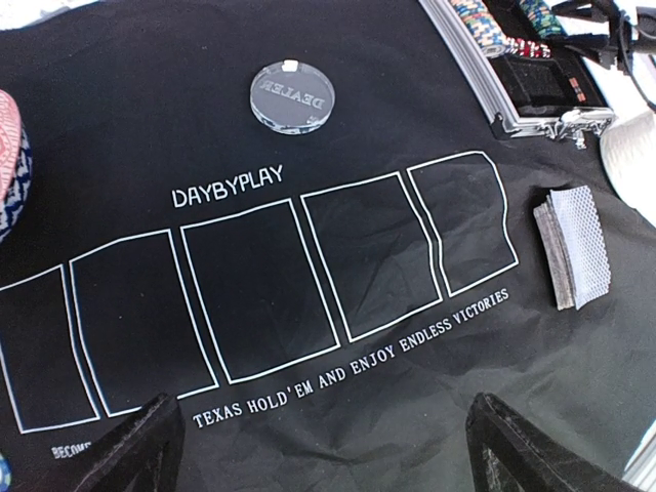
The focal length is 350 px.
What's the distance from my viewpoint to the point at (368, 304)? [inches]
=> approximately 8.2 in
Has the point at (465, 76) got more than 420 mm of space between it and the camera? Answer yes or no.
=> no
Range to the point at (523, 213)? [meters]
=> approximately 0.252 m
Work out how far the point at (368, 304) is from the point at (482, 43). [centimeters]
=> approximately 25.1 cm
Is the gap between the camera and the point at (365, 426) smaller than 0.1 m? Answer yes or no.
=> no
